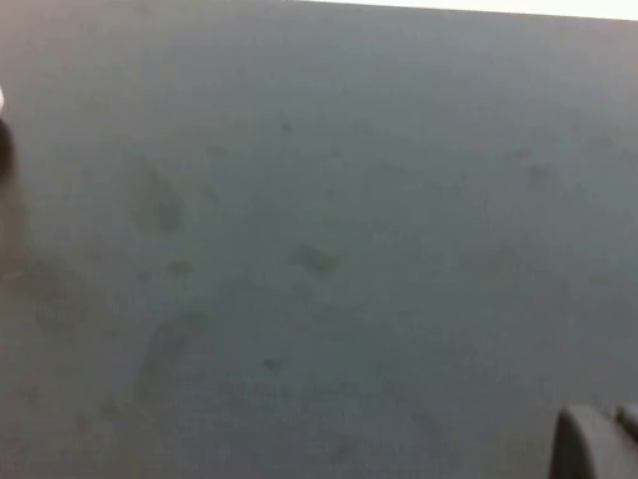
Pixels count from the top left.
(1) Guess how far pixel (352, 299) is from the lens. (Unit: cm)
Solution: About 29.7cm from the camera.
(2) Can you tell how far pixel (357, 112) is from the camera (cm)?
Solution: Pixel (357, 112) sits about 40.0cm away.
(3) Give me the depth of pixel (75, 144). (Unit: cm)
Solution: The depth is 37.0cm.
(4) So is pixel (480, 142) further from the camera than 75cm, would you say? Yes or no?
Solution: no
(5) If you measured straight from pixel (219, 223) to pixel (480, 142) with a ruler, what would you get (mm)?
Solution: Roughly 140mm.
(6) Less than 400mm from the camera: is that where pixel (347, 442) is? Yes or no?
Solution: yes
